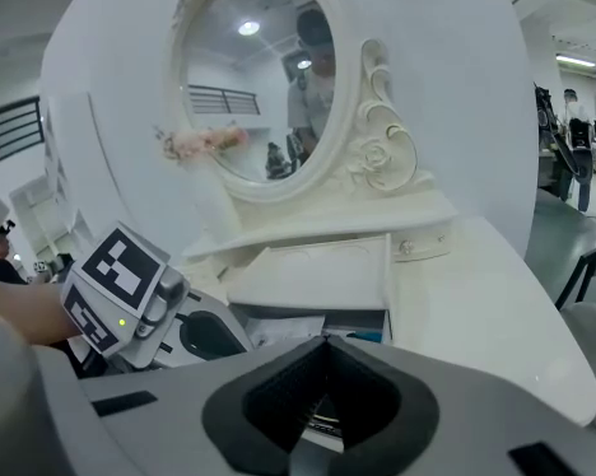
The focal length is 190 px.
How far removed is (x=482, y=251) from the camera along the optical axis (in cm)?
24.9

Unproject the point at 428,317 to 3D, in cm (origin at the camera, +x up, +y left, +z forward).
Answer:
(-10.5, -16.8, 20.5)

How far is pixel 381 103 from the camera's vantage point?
0.299 m

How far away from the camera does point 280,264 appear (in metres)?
0.331

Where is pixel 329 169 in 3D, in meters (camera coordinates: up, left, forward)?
(0.152, -0.067, 0.409)

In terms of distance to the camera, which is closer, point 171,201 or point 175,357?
point 175,357

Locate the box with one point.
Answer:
(308, 278)

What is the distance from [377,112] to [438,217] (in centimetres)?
22.9

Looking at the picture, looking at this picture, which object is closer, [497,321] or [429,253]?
[497,321]

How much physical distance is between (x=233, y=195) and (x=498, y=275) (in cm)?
61.7

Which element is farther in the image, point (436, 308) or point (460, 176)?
point (460, 176)

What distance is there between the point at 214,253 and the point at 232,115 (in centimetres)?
39.4

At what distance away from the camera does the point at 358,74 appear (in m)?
0.287

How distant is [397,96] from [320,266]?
34.8 cm

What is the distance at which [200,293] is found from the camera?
0.674ft

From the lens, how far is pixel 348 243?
12.06 inches

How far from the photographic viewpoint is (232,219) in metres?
0.510

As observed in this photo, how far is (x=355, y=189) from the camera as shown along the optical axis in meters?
0.408
